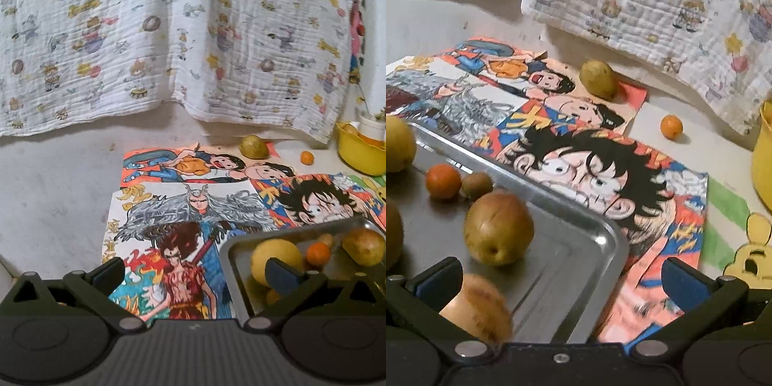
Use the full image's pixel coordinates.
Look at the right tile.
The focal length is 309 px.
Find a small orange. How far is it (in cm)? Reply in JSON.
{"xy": [672, 125], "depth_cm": 41.6}
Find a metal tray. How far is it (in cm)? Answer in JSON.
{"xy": [583, 264], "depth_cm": 24.8}
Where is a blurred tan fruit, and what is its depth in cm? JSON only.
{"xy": [480, 307], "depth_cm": 15.5}
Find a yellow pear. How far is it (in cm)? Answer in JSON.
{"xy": [389, 144], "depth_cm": 25.7}
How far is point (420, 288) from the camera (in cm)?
8.5
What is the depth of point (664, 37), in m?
0.412
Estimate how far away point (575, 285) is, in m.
0.233
